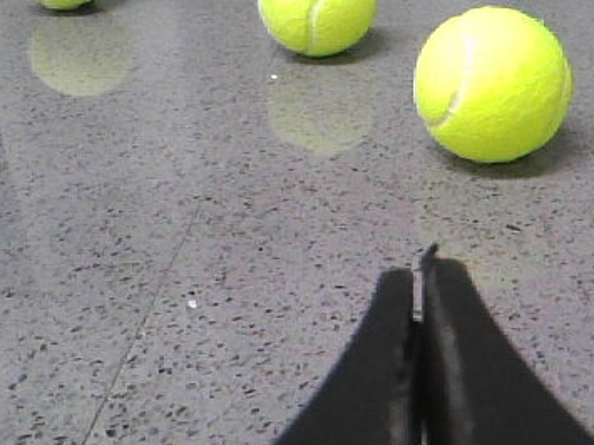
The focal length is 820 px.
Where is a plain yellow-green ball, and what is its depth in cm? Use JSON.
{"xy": [492, 77], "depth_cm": 32.5}
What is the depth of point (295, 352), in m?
0.248
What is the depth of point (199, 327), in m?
0.259
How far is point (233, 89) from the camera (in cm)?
43.7
